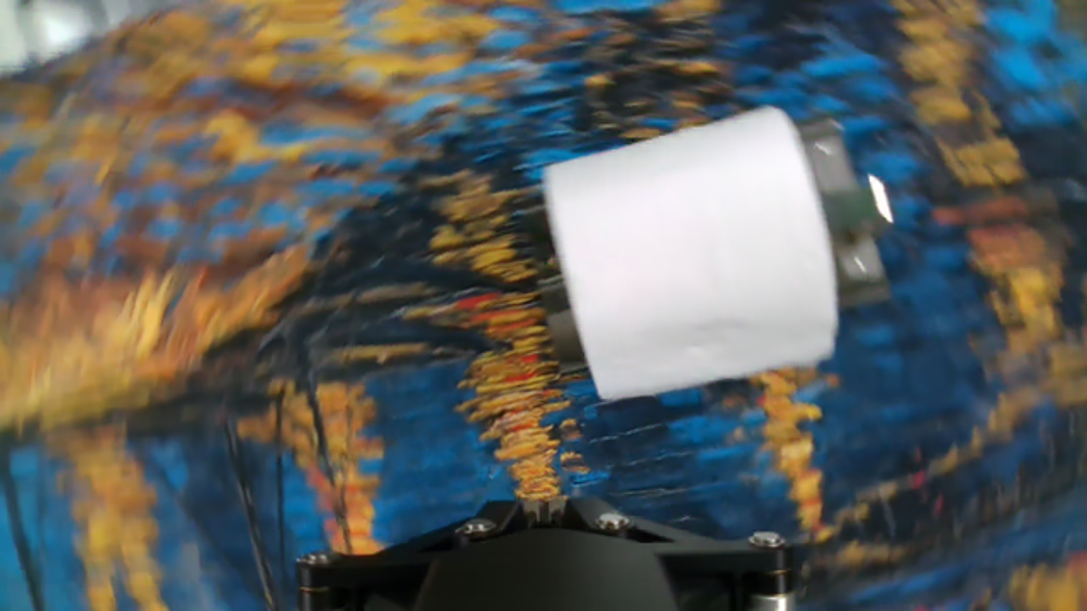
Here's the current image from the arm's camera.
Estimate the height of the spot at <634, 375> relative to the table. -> Measured up from the table, the spot at <634, 375> is at 8.8 cm.
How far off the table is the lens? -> The lens's height over the table is 43.5 cm.
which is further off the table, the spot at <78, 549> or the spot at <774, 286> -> Of the spot at <78, 549> and the spot at <774, 286>, the spot at <774, 286> is higher.
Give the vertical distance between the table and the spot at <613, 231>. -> Relative to the table, the height of the spot at <613, 231> is 11.0 cm.
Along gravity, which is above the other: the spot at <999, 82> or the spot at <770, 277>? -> Of the spot at <999, 82> and the spot at <770, 277>, the spot at <770, 277> is higher.
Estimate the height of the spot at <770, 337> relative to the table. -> Measured up from the table, the spot at <770, 337> is at 9.4 cm.
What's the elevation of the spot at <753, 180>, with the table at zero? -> Relative to the table, the height of the spot at <753, 180> is 11.3 cm.
